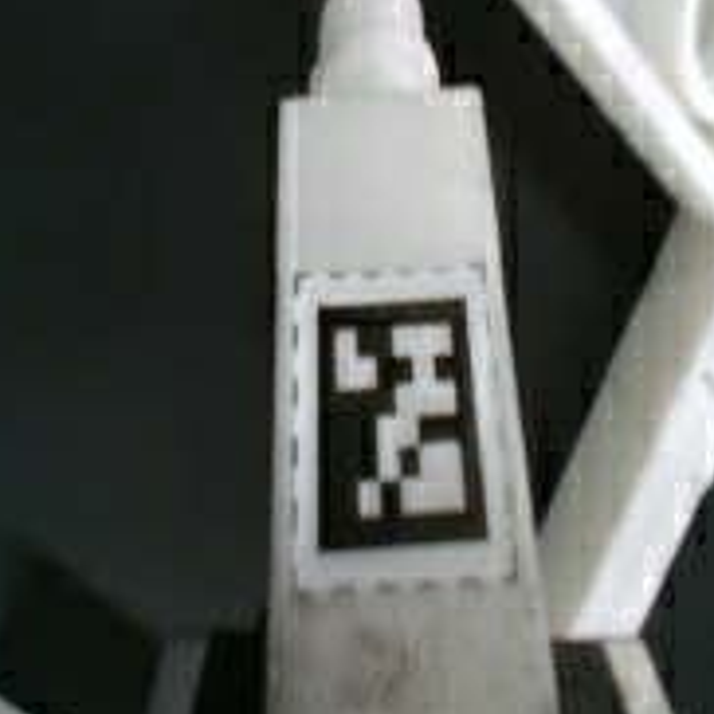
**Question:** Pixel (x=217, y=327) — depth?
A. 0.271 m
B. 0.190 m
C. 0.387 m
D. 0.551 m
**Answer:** B. 0.190 m

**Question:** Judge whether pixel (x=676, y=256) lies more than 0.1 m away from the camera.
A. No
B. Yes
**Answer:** B. Yes

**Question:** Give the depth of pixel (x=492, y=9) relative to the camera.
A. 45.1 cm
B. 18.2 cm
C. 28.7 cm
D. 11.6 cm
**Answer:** B. 18.2 cm

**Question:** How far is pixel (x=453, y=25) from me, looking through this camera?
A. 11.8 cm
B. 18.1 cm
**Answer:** B. 18.1 cm

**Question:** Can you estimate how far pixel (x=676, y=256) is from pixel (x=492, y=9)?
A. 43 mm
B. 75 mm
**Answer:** B. 75 mm

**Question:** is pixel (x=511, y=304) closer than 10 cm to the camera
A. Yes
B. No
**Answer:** B. No

